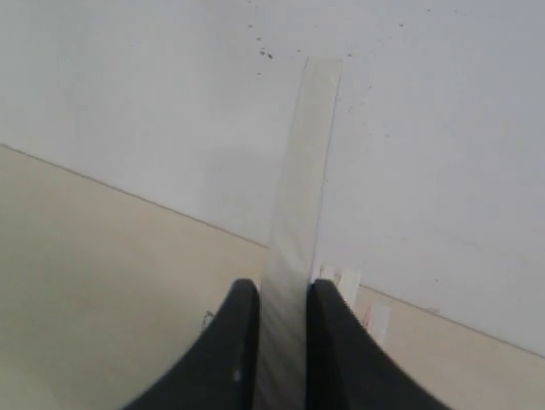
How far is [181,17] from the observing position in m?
0.568

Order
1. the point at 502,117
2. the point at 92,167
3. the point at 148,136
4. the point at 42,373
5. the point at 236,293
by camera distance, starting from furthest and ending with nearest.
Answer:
the point at 92,167 → the point at 148,136 → the point at 42,373 → the point at 502,117 → the point at 236,293

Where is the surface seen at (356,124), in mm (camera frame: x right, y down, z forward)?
(96, -92, 570)

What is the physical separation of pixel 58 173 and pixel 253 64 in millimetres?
447

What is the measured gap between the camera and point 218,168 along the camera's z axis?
70.5 cm

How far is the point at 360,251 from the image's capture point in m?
0.699

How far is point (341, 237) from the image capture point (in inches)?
27.38

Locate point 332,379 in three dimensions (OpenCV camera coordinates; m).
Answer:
(0.010, 0.028, 0.082)

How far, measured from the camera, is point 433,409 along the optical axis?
7.0cm

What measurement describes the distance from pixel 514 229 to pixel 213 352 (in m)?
0.573

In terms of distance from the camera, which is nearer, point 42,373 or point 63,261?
point 42,373

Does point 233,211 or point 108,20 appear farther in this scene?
point 233,211

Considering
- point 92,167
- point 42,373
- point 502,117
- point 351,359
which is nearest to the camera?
point 351,359

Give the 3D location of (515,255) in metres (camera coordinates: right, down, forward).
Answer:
(0.291, 0.060, 0.601)

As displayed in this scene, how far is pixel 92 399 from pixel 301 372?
1.839ft

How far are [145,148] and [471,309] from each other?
0.511 metres

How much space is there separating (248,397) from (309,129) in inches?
2.87

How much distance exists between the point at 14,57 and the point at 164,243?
0.338 meters

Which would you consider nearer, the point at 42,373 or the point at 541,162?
the point at 541,162

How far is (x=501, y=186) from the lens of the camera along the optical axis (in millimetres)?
549

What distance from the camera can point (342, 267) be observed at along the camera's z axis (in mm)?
736

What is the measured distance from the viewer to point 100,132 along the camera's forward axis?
2.464ft

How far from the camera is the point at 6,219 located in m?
0.768
